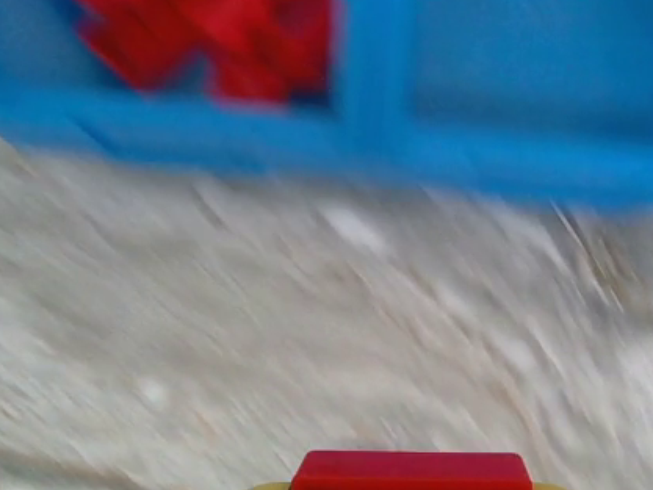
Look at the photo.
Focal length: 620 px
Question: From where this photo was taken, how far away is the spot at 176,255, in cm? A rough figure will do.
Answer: 29cm

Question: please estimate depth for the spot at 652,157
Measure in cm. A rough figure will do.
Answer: 23cm

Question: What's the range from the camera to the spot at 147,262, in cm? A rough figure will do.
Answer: 29cm

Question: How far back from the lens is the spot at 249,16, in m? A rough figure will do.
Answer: 0.29m

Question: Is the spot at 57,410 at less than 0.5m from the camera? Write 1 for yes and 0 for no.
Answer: 1

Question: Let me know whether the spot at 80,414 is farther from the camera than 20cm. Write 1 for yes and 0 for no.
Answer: 1

